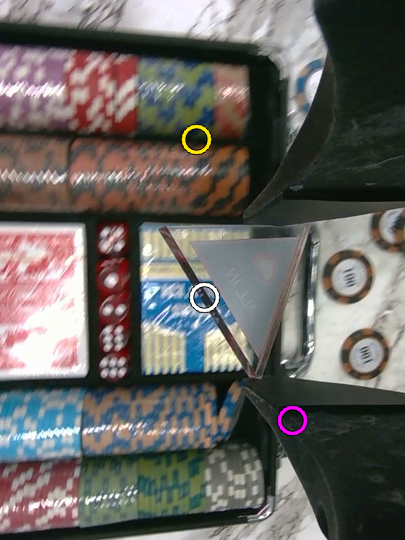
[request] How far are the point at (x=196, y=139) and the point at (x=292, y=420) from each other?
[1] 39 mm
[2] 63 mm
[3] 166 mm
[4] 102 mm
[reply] [3]
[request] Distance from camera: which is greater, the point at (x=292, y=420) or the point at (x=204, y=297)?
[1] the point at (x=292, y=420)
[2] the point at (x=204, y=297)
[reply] [2]
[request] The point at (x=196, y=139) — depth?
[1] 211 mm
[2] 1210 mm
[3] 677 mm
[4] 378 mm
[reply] [1]
